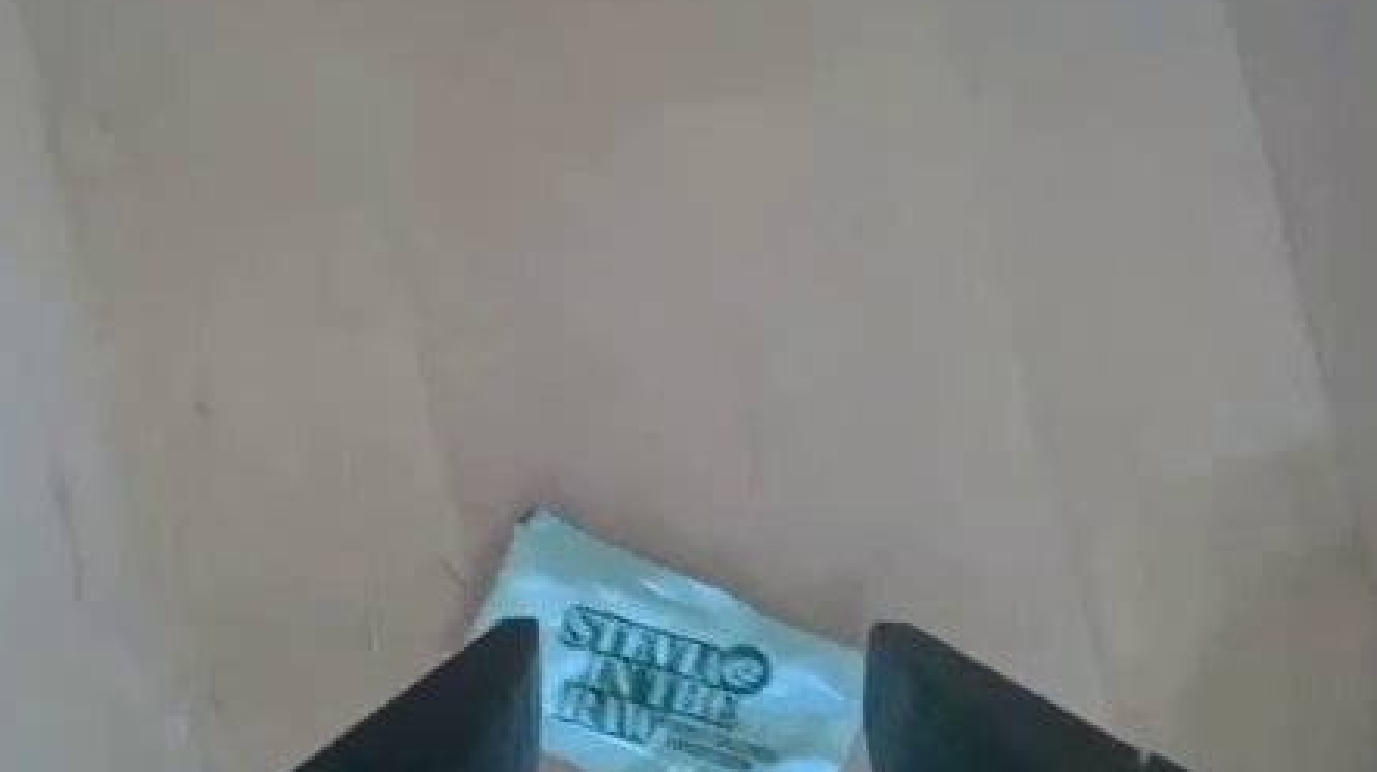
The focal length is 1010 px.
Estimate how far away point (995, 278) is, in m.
0.16
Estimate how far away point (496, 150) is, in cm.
15.7
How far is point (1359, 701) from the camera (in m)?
0.16
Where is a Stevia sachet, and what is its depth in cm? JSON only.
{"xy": [668, 683], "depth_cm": 15.5}
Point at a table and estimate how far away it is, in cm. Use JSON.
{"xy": [864, 235], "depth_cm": 15.9}
